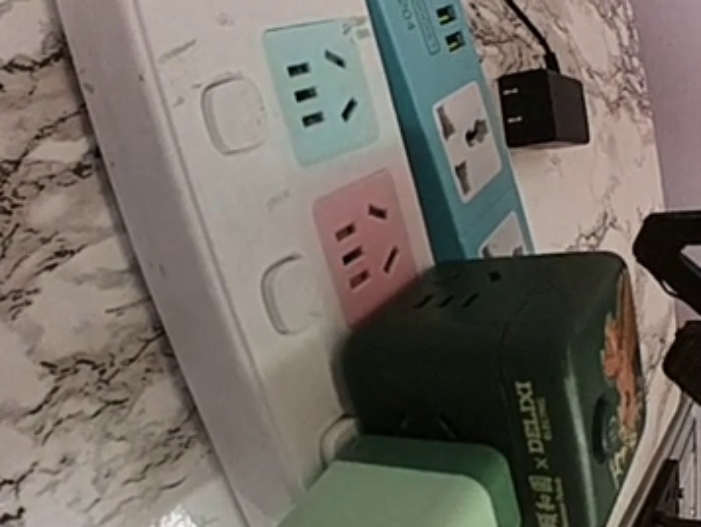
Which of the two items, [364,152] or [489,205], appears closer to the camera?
[364,152]

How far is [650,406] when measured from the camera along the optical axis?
19.21 inches

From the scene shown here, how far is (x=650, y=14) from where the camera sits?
0.542 metres

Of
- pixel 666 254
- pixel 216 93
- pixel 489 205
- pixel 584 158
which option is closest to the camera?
pixel 216 93

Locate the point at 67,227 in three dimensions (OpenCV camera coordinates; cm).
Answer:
(-6.3, -0.9, 13.9)

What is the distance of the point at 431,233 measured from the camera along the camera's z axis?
20.8cm

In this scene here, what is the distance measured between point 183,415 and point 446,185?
0.103 meters

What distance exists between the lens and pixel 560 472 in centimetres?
13.0

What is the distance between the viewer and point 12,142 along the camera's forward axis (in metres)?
0.129

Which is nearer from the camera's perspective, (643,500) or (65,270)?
(65,270)

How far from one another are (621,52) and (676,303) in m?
0.246

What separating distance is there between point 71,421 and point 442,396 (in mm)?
83

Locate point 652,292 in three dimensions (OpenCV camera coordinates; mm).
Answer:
(247, 21, 504)

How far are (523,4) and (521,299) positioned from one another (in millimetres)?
245

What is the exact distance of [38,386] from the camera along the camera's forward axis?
5.14 inches

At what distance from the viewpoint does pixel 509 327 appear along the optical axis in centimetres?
13.4

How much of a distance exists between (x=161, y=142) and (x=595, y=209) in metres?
0.334

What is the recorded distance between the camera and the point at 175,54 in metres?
0.127

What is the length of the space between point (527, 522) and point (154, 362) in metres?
0.096

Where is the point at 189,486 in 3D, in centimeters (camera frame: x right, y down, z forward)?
(-4.1, 5.5, 15.8)

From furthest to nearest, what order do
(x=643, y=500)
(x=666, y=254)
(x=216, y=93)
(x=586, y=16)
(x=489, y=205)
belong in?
(x=643, y=500)
(x=586, y=16)
(x=489, y=205)
(x=666, y=254)
(x=216, y=93)

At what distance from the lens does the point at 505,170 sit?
0.234 m

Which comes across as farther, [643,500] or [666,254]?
[643,500]
